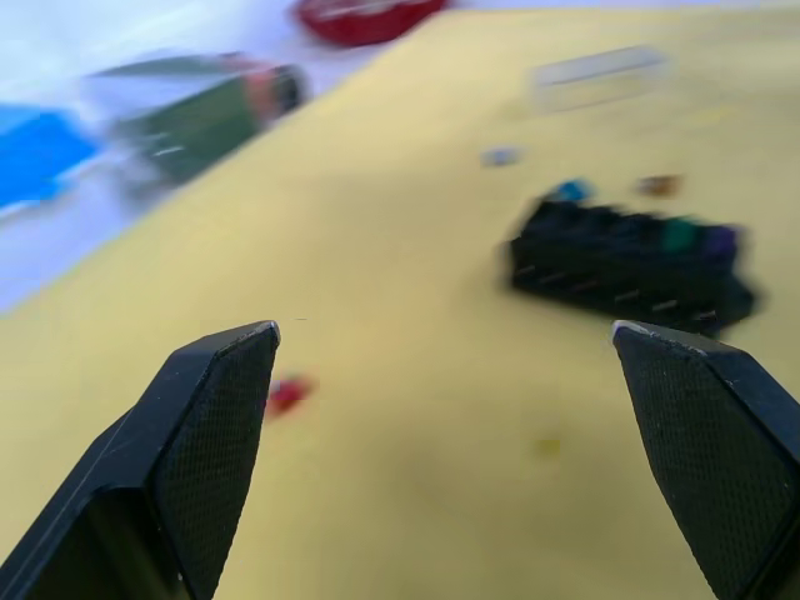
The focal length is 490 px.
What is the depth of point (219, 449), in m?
0.071
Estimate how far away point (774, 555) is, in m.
0.059
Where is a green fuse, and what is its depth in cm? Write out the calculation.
Location: (679, 238)
Edge pixels: (663, 235), (696, 235)
Size in pixels = 696 - 663 = 33 px
True size ≈ 1.3 cm
Distance from the camera = focal length × true size / size in pixels = 490 × 1.3 / 33 = 19.3 cm
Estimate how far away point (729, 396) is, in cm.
6.8
